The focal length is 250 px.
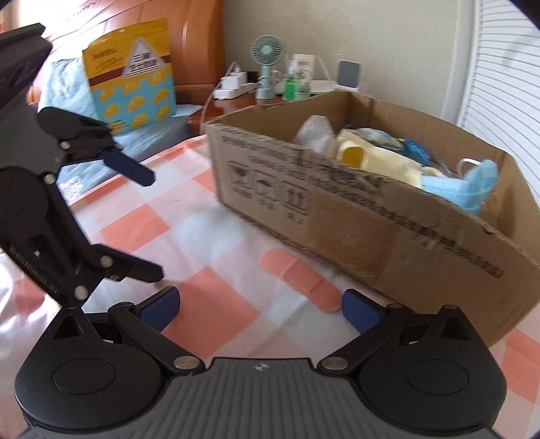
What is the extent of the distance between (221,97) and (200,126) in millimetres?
190

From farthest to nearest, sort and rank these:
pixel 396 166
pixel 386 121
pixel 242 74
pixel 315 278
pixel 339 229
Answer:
pixel 242 74 > pixel 386 121 > pixel 396 166 > pixel 315 278 > pixel 339 229

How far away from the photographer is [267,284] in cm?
16.1

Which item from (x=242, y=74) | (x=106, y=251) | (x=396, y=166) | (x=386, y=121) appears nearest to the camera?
(x=106, y=251)

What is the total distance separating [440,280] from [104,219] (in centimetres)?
27.4

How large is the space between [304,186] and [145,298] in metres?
0.126

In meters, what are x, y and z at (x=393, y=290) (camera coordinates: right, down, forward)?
(0.079, 0.035, 0.133)

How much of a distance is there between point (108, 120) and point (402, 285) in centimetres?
76.2

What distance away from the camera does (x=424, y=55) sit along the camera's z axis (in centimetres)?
55.1

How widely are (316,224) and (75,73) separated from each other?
1104 millimetres

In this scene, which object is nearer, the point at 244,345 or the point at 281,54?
the point at 244,345

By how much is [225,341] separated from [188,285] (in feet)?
0.159

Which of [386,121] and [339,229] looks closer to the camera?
[339,229]

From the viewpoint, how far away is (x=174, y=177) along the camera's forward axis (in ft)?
0.856

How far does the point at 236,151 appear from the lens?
0.541 feet

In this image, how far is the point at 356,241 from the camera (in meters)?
0.136

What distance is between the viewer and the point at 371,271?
14.0 centimetres

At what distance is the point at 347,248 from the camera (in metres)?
0.144

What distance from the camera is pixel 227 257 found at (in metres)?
0.179

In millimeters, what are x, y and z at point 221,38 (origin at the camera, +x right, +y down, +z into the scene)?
(-133, -645, 650)

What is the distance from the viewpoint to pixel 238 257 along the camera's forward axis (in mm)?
180

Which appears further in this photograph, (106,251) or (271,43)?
(271,43)

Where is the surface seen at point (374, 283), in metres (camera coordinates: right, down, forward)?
(0.070, 0.032, 0.142)
